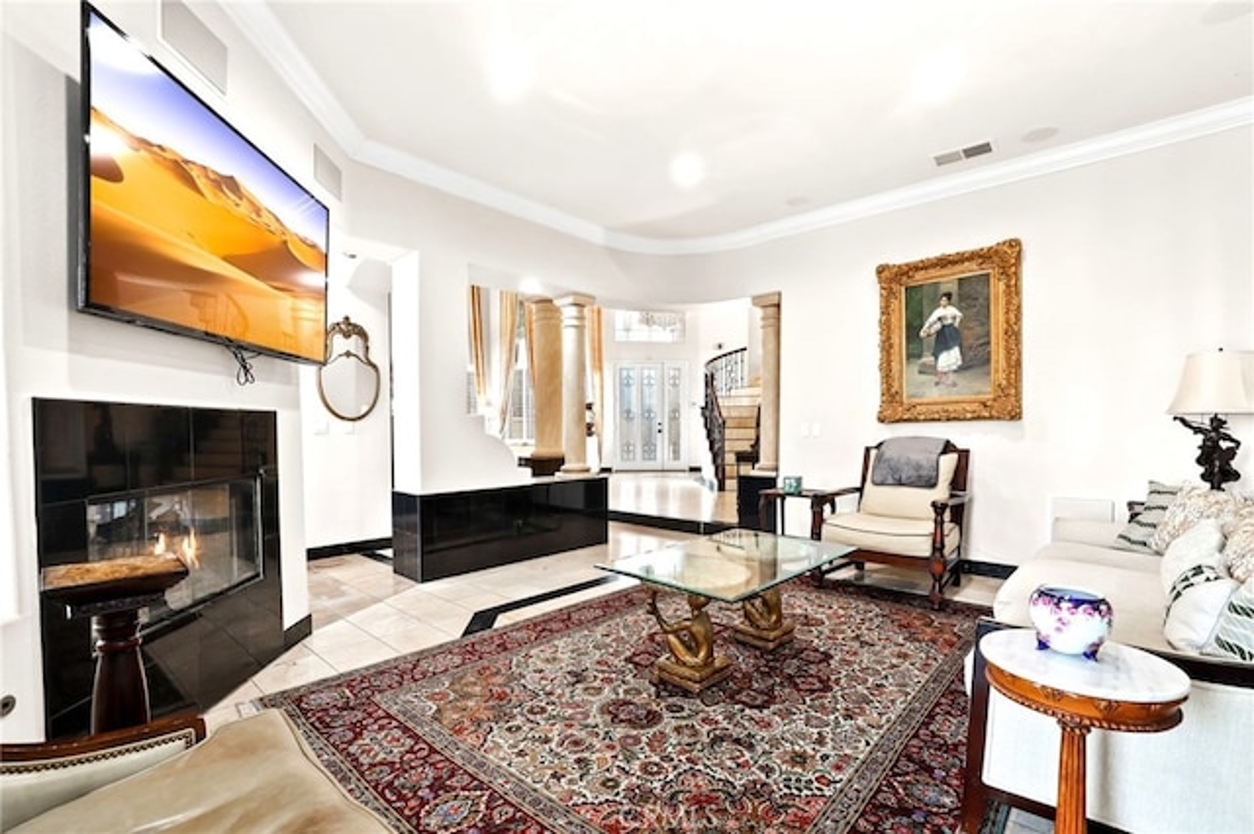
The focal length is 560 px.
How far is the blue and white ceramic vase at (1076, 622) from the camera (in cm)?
130.0
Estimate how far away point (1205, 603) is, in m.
1.499
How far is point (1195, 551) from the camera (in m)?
1.998
